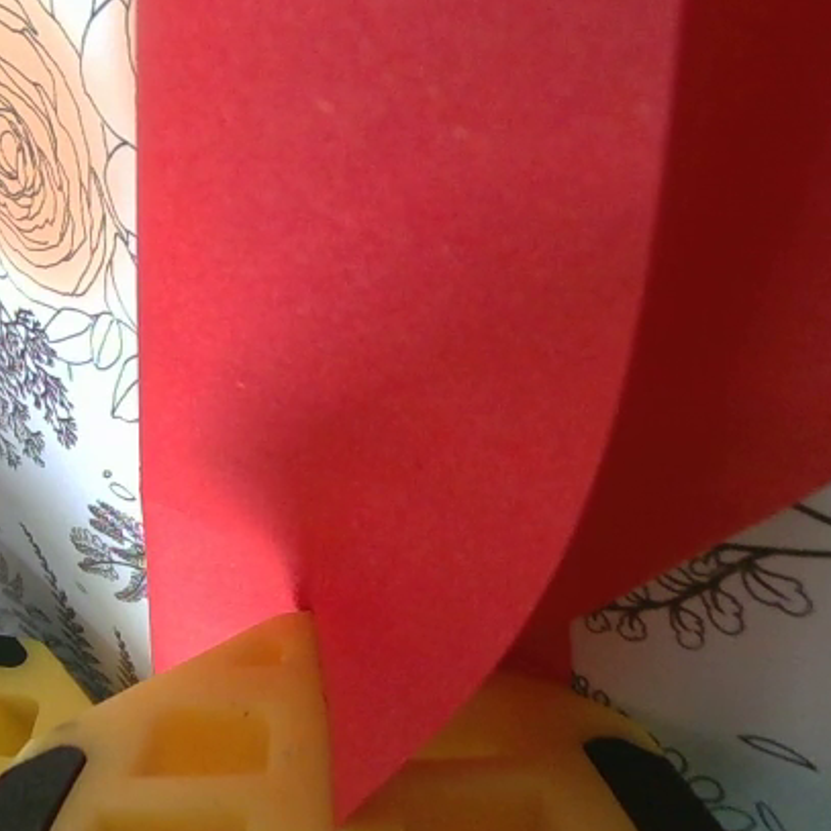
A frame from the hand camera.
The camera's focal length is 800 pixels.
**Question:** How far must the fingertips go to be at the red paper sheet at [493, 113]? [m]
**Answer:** It's 0.068 m.

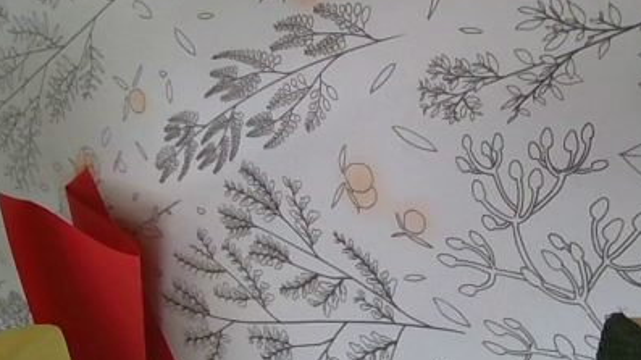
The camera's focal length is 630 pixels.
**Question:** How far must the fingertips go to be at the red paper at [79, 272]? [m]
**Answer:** It's 0.171 m.

